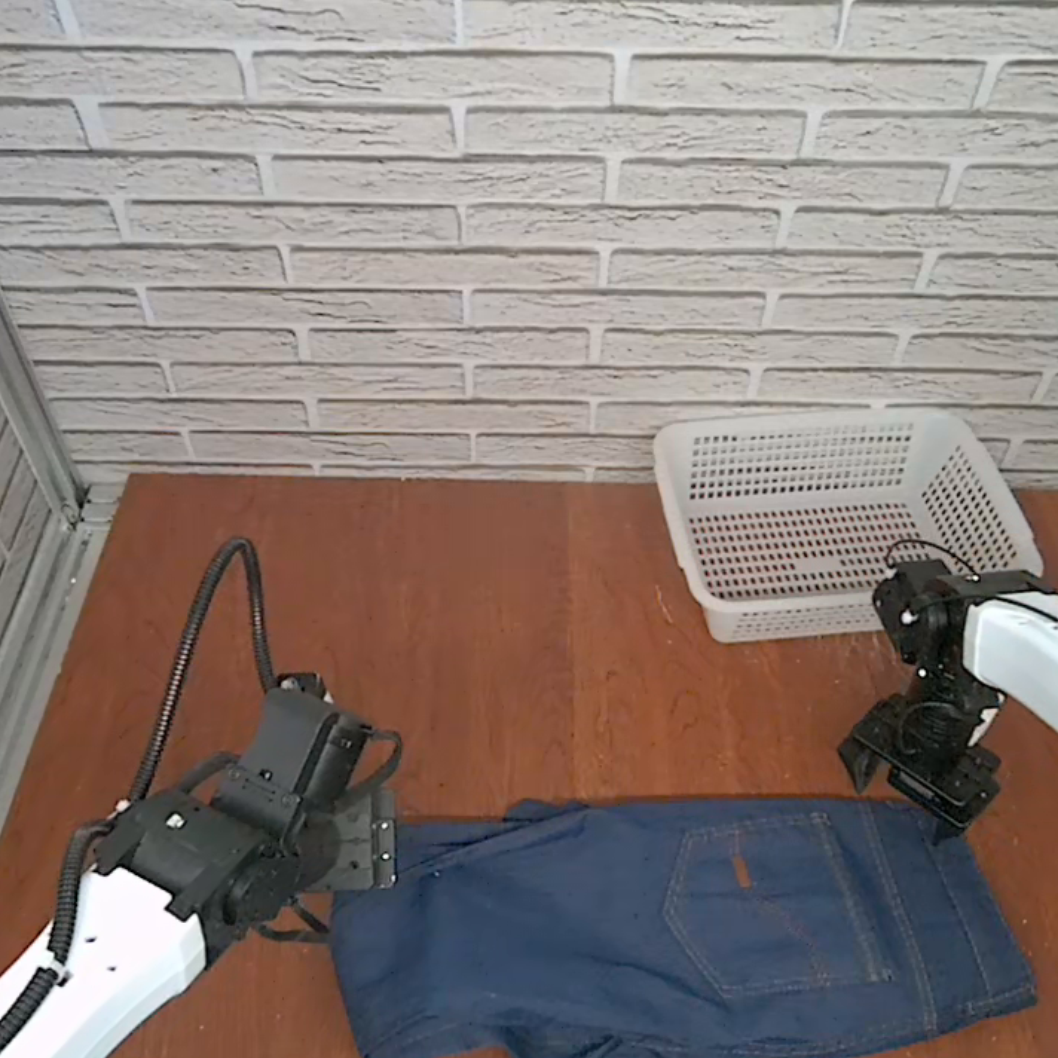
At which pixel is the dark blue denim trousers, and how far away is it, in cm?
(555, 945), 87.9 cm
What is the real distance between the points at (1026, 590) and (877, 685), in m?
0.369
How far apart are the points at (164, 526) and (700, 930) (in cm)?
74.7
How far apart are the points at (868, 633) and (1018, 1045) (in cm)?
42.1
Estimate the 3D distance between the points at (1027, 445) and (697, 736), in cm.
55.2
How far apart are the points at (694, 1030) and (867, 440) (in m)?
0.683
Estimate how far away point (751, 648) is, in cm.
111.0
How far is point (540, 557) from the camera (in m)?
1.182
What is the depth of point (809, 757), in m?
1.028
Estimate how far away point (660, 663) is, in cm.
109.9
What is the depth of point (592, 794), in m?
0.999
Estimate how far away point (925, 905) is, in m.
0.895
